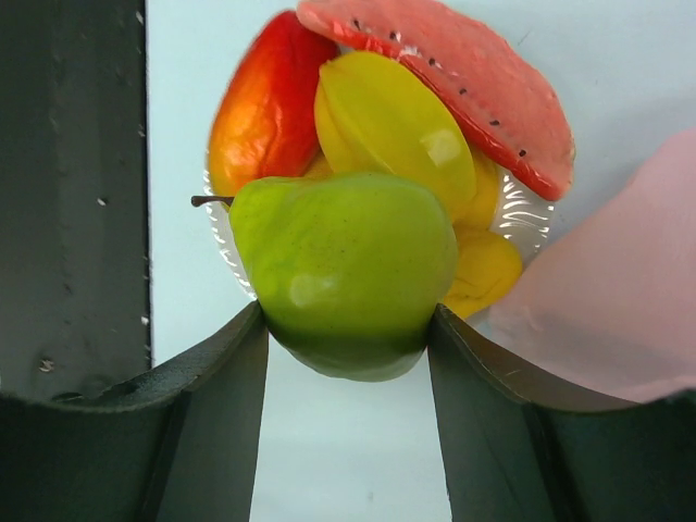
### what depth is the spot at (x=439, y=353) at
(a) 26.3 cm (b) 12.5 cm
b

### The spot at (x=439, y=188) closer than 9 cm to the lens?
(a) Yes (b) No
b

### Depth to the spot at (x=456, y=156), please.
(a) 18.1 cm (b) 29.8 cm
a

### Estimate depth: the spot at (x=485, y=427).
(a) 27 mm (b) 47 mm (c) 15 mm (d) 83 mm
d

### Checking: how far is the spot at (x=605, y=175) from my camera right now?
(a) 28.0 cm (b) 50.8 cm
a

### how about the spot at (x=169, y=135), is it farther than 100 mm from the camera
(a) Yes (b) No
a

